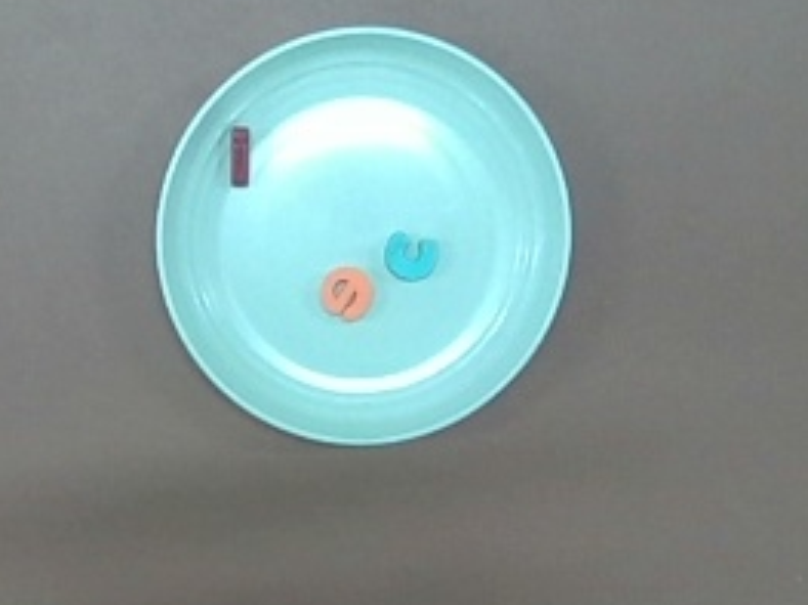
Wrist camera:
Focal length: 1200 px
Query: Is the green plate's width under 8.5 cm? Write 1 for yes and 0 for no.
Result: 0
